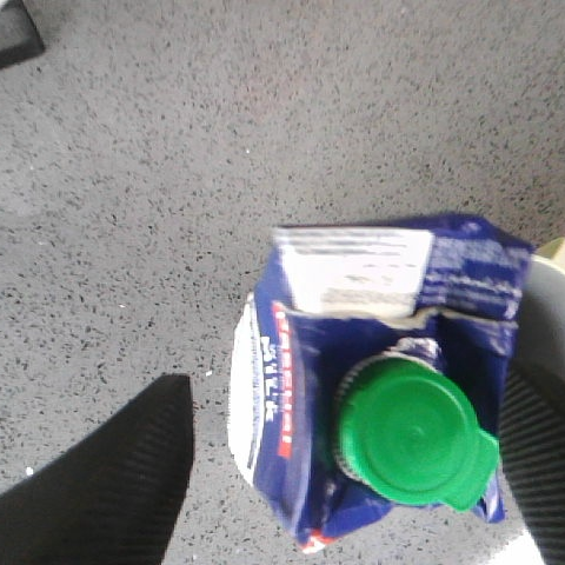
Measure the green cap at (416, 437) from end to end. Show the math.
Real size ≈ 4.2 cm
Opposite edges: (345, 392), (486, 483)
Size in pixels = √((486 − 345)² + (483 − 392)²) = 168 px
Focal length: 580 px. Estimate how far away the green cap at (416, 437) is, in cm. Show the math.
Distance = focal length × real size / size in pixels = 580 × 4.2 / 168 = 14.5 cm
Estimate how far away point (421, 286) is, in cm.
15.1
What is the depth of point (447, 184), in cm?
38.0
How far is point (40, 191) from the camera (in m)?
0.324
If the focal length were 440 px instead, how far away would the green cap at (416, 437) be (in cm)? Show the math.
Distance = focal length × real size / size in pixels = 440 × 4.2 / 168 = 11.0 cm
